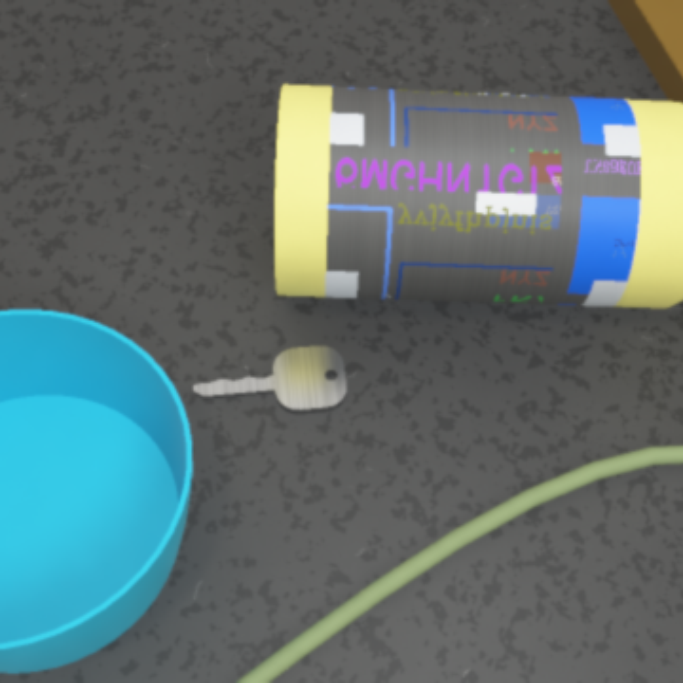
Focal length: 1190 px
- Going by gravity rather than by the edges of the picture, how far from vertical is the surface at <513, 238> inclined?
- 32°
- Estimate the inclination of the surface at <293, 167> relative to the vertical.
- 63°
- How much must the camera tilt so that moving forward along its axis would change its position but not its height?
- 58°
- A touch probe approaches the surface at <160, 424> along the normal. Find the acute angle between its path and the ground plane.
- 10°
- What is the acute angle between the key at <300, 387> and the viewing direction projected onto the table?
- 82°
